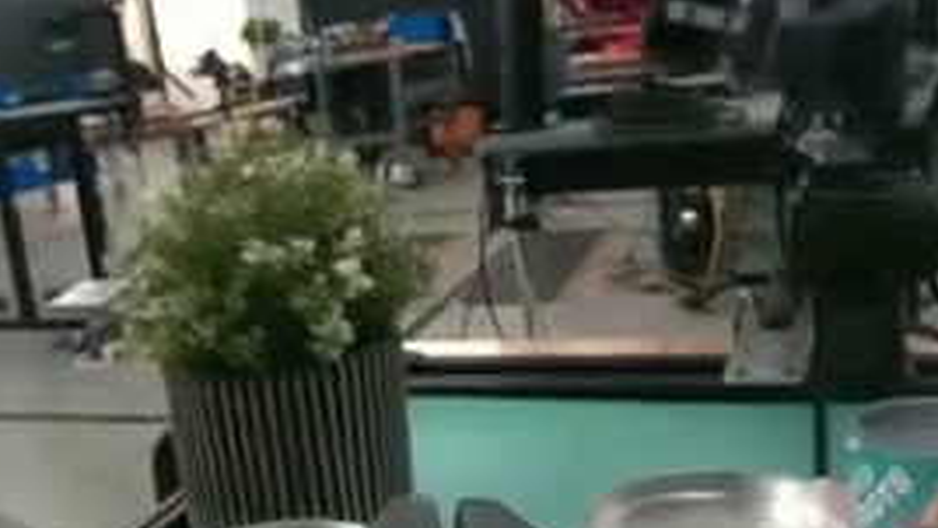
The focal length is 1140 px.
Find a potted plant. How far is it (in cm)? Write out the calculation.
Pixel: (281, 274)
Edge pixels: (127, 332), (400, 332)
Size in the image = 400 - 127 = 273 px
Real size: about 14.0 cm
Distance from the camera = focal length * real size / size in the image = 1140 * 14.0 / 273 = 58.5 cm
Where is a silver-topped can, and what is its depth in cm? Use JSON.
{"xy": [929, 442], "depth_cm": 42.1}
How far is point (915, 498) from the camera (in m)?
0.417
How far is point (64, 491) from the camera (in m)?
3.137
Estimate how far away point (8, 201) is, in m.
4.528
